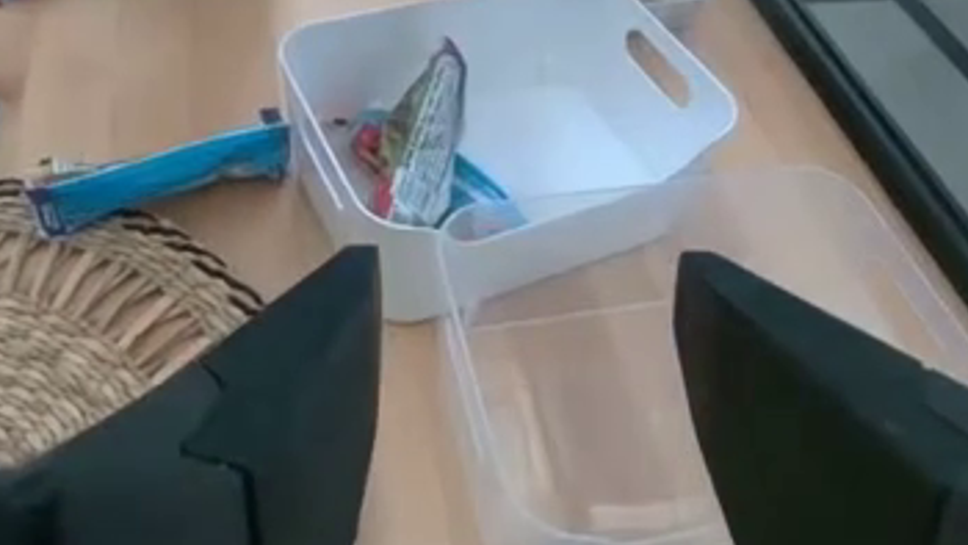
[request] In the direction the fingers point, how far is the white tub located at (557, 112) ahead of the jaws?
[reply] Around 40.3 cm.
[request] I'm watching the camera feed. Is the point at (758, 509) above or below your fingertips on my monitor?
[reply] Below.
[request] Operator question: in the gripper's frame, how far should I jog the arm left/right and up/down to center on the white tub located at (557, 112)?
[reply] Right: 5.5 cm and down: 10.8 cm.
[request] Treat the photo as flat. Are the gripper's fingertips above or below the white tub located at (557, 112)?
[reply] Below.
